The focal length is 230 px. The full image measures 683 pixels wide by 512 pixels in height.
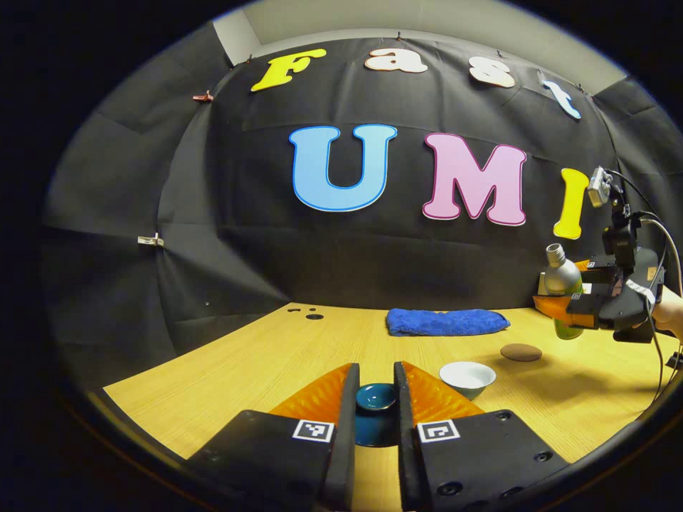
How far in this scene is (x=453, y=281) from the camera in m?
0.65

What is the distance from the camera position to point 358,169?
63.7cm

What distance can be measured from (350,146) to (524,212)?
2.061 feet

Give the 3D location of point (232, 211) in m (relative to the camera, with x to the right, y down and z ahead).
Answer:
(-0.381, -0.172, 0.709)

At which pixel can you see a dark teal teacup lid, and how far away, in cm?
(378, 397), 10.2 cm

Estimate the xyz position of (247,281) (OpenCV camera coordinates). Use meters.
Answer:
(-0.328, 0.095, 0.736)

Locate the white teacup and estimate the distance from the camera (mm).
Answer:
(468, 377), 229 mm

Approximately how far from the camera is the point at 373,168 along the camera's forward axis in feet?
2.06

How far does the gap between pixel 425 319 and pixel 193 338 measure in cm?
68.5

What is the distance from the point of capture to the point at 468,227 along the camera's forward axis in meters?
0.62

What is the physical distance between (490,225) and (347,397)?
2.355 feet

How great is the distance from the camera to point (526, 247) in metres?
0.58

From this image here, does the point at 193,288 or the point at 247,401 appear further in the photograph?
the point at 193,288

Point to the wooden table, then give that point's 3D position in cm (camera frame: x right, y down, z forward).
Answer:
[242,368], at (-17.2, 20.7, 31.1)

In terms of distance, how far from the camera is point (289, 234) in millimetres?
704

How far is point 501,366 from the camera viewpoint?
28.8cm

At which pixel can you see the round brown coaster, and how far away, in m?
(521, 351), 0.324 m

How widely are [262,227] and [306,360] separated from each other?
0.50m

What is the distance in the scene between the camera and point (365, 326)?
581 millimetres

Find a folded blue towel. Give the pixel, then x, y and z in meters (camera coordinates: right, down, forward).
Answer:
(448, 322), at (0.272, 0.197, 0.518)

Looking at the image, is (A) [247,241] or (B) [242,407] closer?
(B) [242,407]

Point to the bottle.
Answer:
(561, 276)
